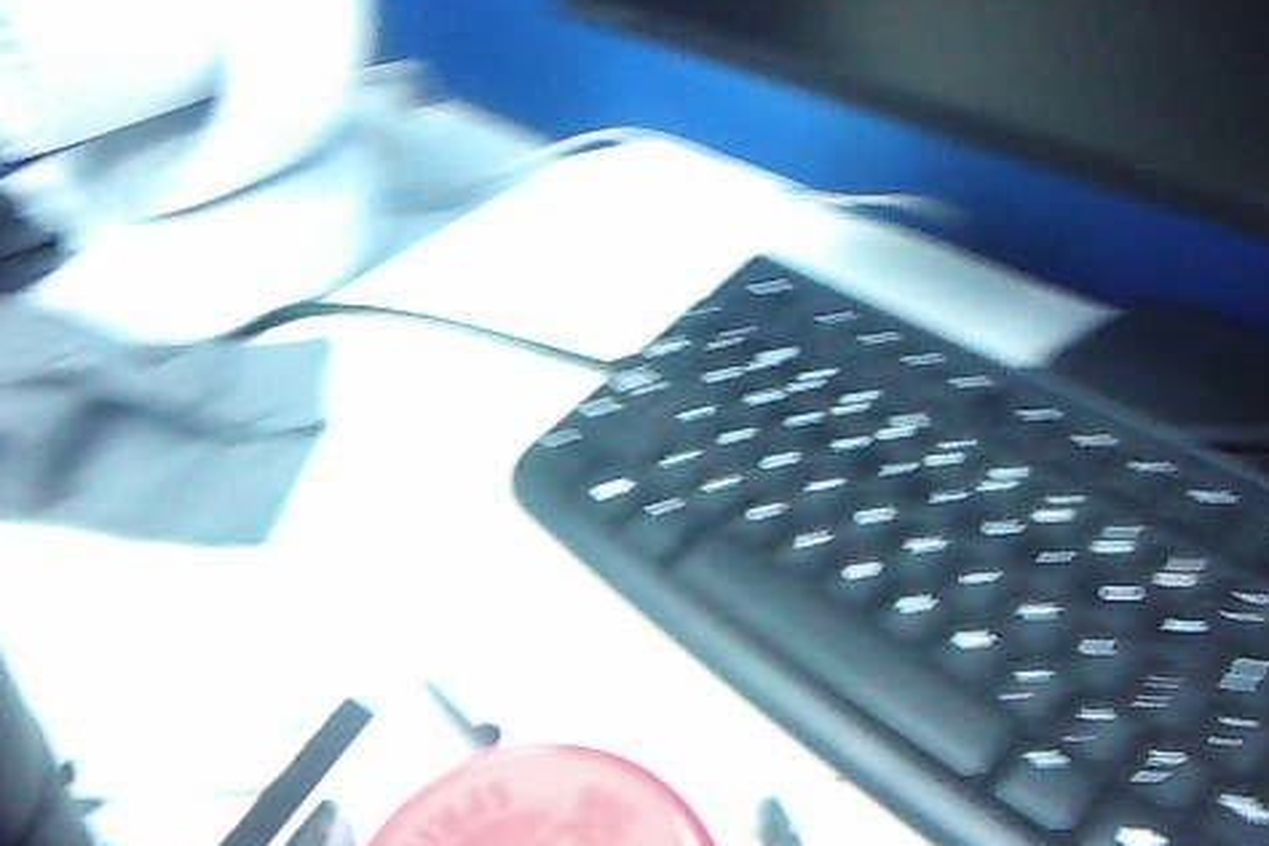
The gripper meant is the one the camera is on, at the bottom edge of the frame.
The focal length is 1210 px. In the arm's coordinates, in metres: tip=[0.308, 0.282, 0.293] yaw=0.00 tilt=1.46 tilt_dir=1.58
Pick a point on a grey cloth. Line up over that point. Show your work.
Grey cloth: at (9, 413)
Where the gripper would land: (544, 822)
Error right in the image: about -0.238 m
Error up in the image: about 0.266 m
Image right, in the arm's axes = (cos(yaw), sin(yaw)) = (cos(0.00), sin(0.00)) = (1.000, 0.000)
Image up, in the arm's axes = (-sin(yaw), cos(yaw)) = (0.000, 1.000)
Move = error right * image right + error up * image up = -0.238 * (1.000, 0.000) + 0.266 * (0.000, 1.000) = (-0.238, 0.266) m
Goal = tip + move = (0.308, 0.282) + (-0.238, 0.266) = (0.070, 0.548) m
Length of the move = sqrt((-0.238)^2 + 0.266^2) = 0.357 m
Lined up to begin with (within 0.02 m)? 0.357 >= 0.02, so no
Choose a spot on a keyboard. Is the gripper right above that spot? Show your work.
Keyboard: at (1181, 700)
Where the gripper would land: (544, 822)
Error right in the image: about 0.131 m
Error up in the image: about 0.148 m
Image right, in the arm's axes = (cos(yaw), sin(yaw)) = (cos(0.00), sin(0.00)) = (1.000, 0.000)
Image up, in the arm's axes = (-sin(yaw), cos(yaw)) = (0.000, 1.000)
Move = error right * image right + error up * image up = 0.131 * (1.000, 0.000) + 0.148 * (0.000, 1.000) = (0.131, 0.148) m
Goal = tip + move = (0.308, 0.282) + (0.131, 0.148) = (0.439, 0.430) m
Length of the move = sqrt(0.131^2 + 0.148^2) = 0.198 m
Lined up (within 0.02 m)? 0.198 >= 0.02, so no
